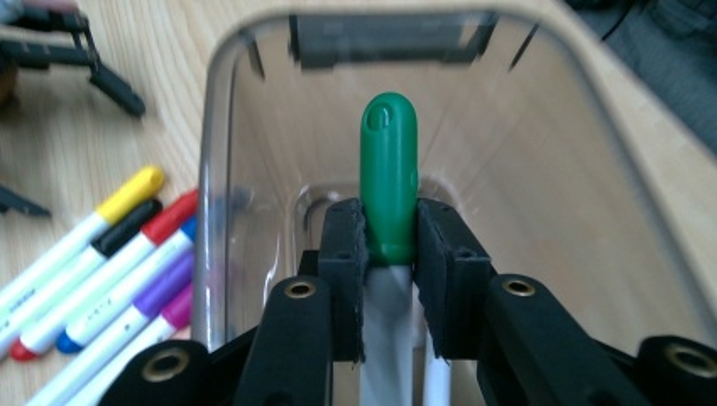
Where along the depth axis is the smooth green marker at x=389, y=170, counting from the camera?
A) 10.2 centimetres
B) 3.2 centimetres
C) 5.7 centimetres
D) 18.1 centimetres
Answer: A
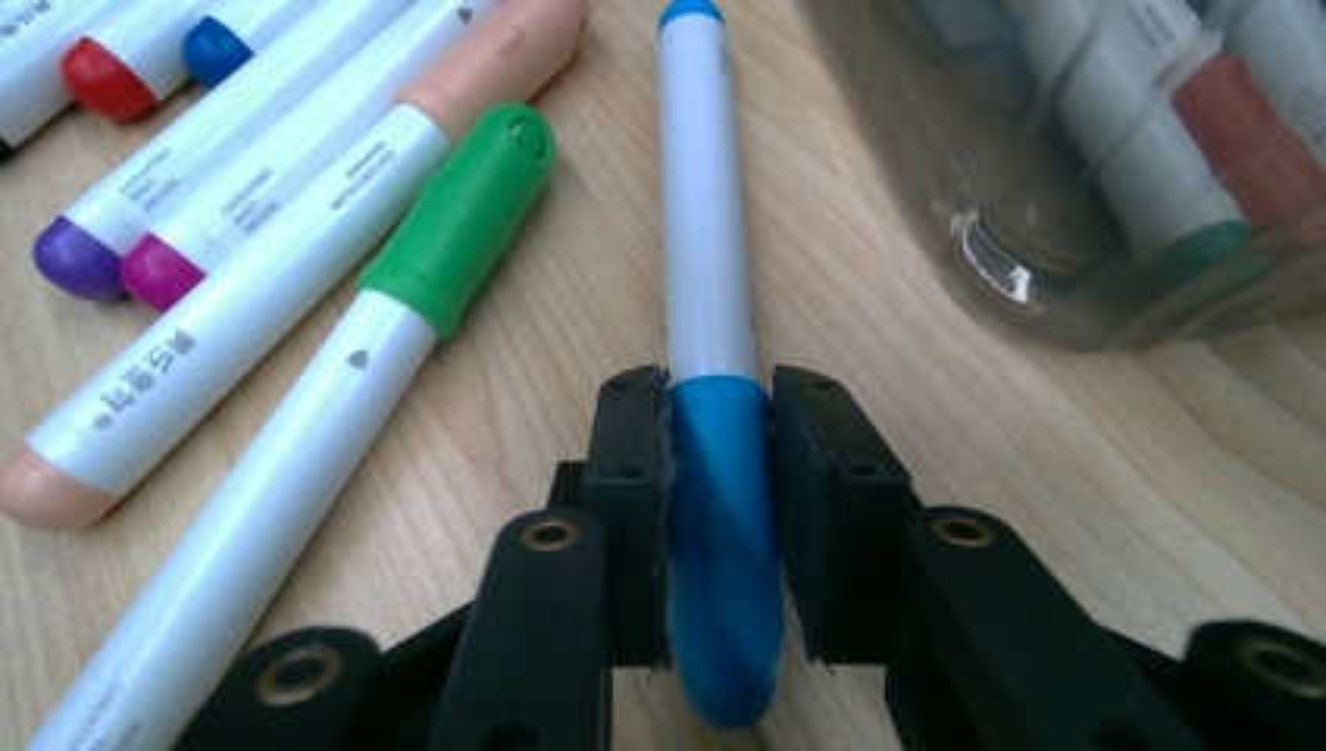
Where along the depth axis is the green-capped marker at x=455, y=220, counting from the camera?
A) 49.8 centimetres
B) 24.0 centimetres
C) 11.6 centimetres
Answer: C
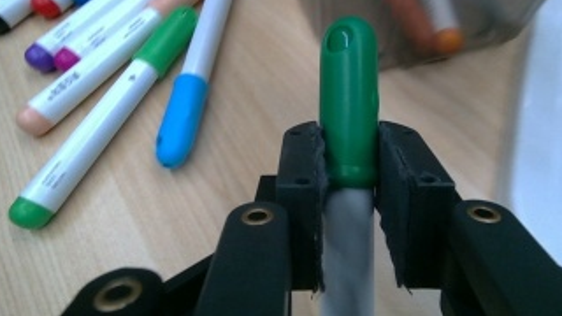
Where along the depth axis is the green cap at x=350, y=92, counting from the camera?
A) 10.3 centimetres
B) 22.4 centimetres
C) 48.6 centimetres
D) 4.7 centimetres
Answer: A
